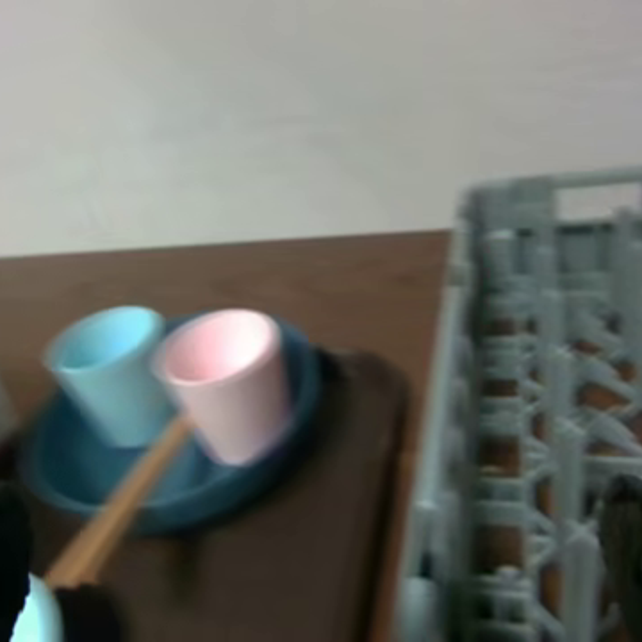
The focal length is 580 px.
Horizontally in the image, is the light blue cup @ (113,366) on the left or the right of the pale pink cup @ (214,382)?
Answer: left
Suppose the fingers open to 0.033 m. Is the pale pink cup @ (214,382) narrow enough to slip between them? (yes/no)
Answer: no
